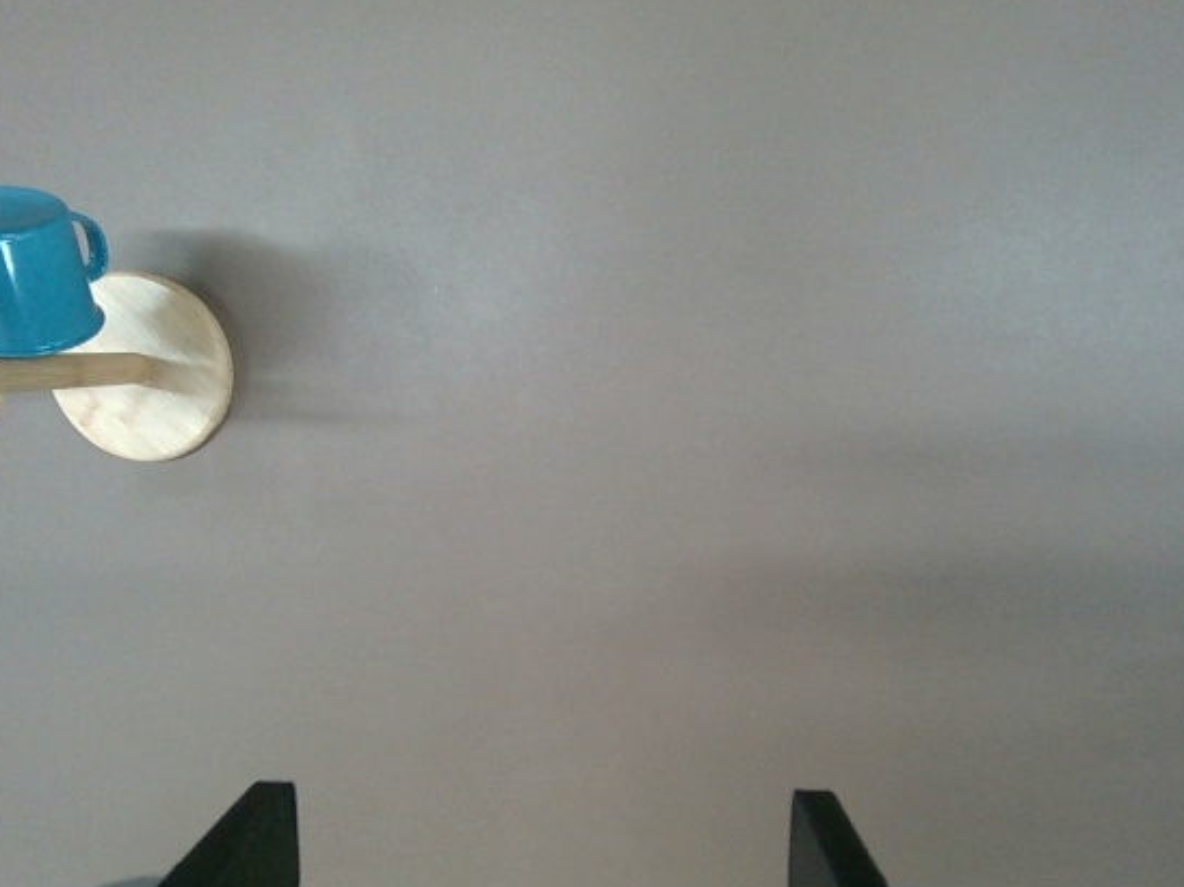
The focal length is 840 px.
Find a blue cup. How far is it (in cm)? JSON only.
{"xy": [7, 249], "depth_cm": 42.6}
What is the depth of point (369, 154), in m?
0.55
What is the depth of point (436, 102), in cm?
54.4
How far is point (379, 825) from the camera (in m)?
0.65
